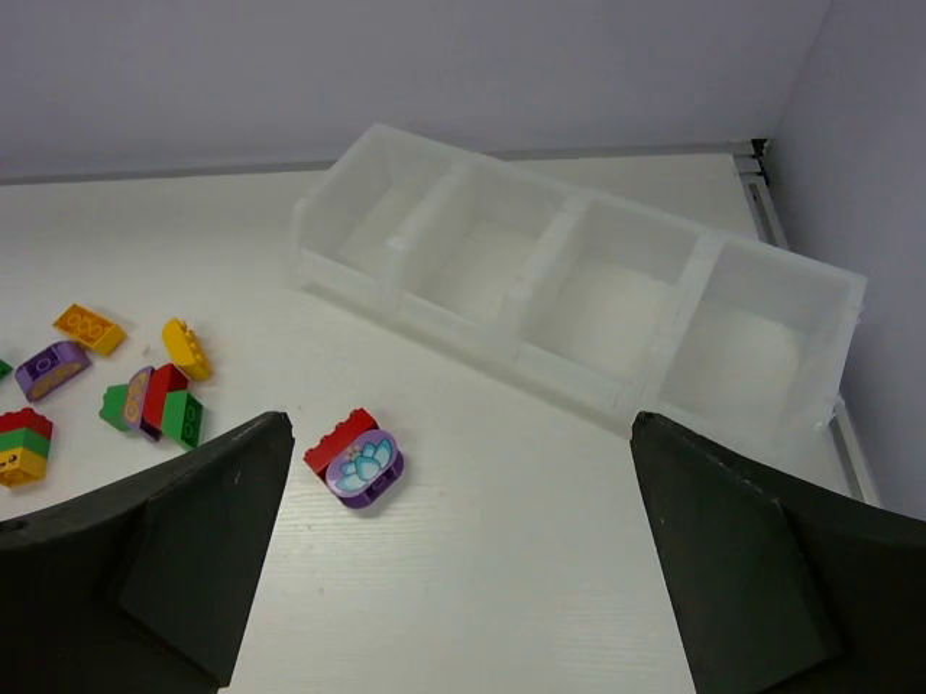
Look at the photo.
In real life, the tray is about 18.8 inches long.
Measured in 3D, the distance from the tray located at (608, 392) to the metal rail located at (763, 203) is 12.9 inches.
The tray is roughly 7.5 inches across.
The distance between the lens and the metal rail is 24.1 inches.
